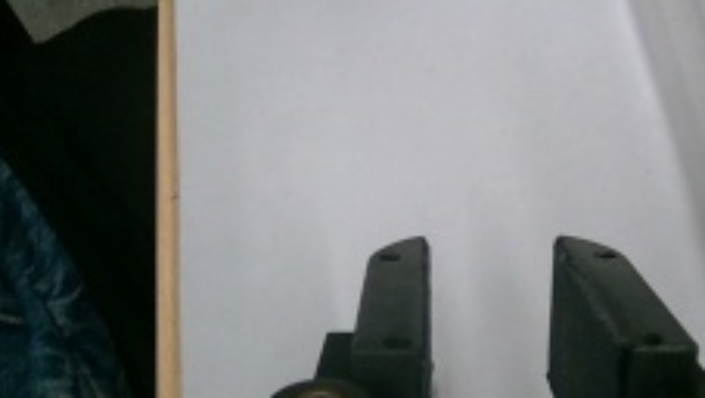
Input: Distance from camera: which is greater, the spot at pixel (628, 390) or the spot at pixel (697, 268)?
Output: the spot at pixel (697, 268)
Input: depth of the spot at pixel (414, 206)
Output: Maybe 15.8 centimetres.
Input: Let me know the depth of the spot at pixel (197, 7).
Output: Roughly 19.3 centimetres from the viewpoint.
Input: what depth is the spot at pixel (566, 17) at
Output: 17.0 centimetres or so.
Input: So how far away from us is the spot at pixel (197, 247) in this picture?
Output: 16.5 centimetres from the camera.
